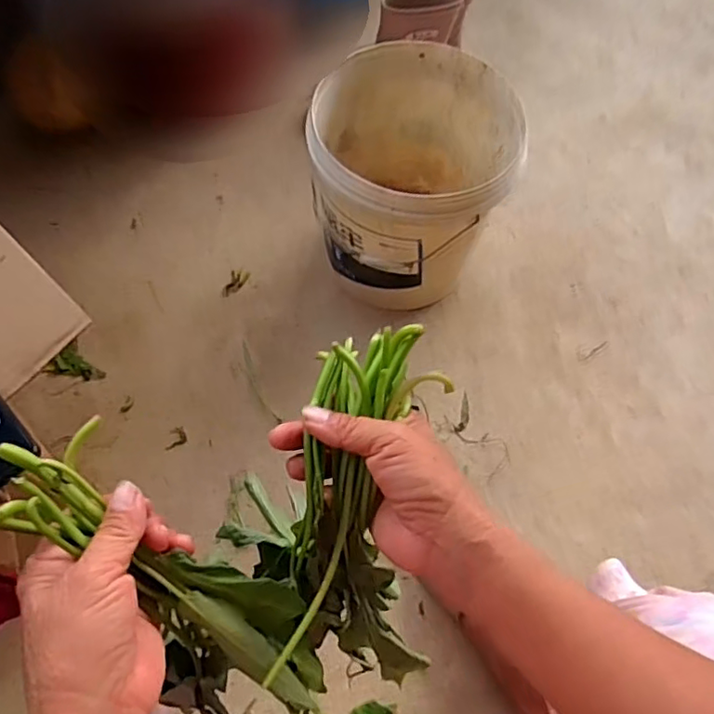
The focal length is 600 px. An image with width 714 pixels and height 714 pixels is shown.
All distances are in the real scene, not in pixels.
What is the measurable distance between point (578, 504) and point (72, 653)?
2.218ft

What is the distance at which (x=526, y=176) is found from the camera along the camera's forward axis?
1.009 meters

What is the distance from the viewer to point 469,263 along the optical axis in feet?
3.060

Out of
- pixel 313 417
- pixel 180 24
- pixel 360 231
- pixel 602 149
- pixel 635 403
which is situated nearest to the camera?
pixel 313 417

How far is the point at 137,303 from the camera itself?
884 millimetres

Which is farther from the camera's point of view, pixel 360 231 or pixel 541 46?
pixel 541 46

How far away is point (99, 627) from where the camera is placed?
0.260 metres

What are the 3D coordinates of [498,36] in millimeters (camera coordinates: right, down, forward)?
(271, -612, 1160)

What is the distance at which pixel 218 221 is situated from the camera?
95.2cm

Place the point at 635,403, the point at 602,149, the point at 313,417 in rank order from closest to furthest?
the point at 313,417 < the point at 635,403 < the point at 602,149

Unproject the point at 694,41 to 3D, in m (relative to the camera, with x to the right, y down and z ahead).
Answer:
(0.671, -0.628, 1.212)

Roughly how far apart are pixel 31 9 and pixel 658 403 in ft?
3.461

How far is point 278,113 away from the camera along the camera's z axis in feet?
3.376

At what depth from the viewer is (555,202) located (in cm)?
100.3

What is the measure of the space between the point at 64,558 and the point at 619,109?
3.778 ft

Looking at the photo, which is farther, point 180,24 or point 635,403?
point 180,24

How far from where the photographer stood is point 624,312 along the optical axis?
3.003ft

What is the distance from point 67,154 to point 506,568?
37.73 inches

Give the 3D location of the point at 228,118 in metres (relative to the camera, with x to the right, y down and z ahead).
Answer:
(-0.219, -0.405, 1.025)

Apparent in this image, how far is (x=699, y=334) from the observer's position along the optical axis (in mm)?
906

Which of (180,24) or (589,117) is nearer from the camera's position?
(180,24)

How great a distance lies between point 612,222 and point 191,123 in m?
0.720

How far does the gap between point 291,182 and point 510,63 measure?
0.473 meters
